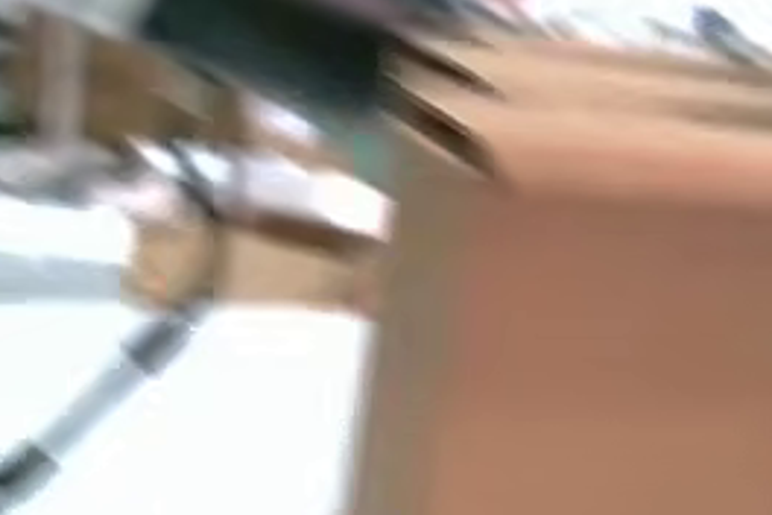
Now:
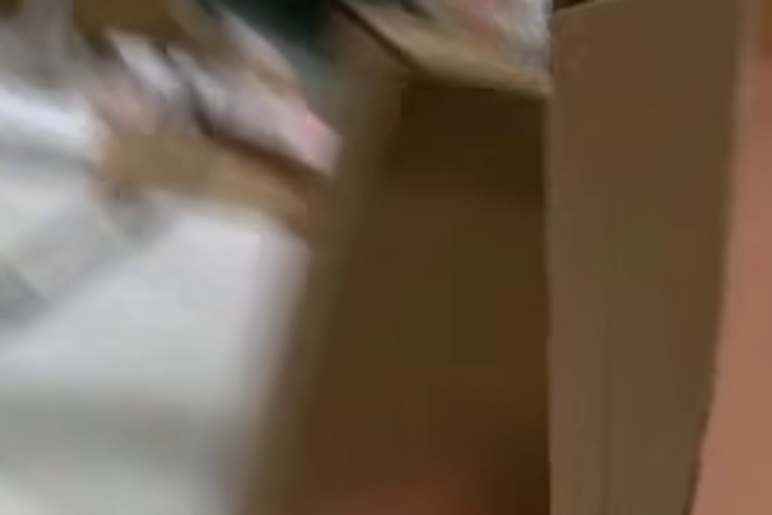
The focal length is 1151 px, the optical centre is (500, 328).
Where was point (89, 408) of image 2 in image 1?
out of view
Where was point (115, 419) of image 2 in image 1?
out of view
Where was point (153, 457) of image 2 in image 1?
out of view
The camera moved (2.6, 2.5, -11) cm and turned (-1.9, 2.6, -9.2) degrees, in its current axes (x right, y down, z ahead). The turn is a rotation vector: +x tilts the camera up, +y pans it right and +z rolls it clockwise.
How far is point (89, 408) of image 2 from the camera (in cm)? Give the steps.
Same point in image 1: out of view, so can't triangulate
Depth by eye ≈ 60.2 cm
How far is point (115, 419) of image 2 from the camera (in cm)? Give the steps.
Same point in image 1: out of view, so can't triangulate
Depth by eye ≈ 60.2 cm
